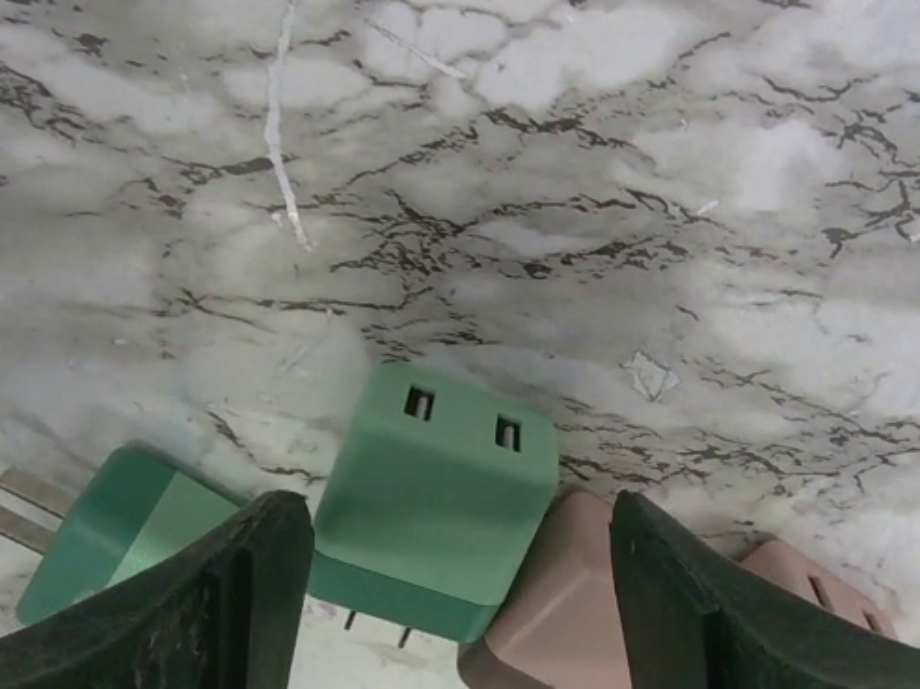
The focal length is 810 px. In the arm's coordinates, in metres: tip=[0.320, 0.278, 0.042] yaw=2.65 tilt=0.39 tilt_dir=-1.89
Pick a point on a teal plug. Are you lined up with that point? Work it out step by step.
Teal plug: pixel (438, 492)
Spot straight below the gripper: (457, 508)
Error right in the picture ~ -0.004 m
Error up in the picture ~ 0.003 m
Picture right, in the arm's axes = (cos(yaw), sin(yaw)) = (cos(2.65), sin(2.65)) = (-0.882, 0.472)
Picture up, in the arm's axes = (-sin(yaw), cos(yaw)) = (-0.472, -0.882)
Move = error right * picture right + error up * picture up = -0.004 * (-0.882, 0.472) + 0.003 * (-0.472, -0.882) = (0.002, -0.005) m
Goal = tip + move = (0.320, 0.278) + (0.002, -0.005) = (0.322, 0.273) m
Distance to move = sqrt(0.002**2 + (-0.005)**2) = 0.005 m
Lined up (within 0.02 m)? 0.005 < 0.02, so yes
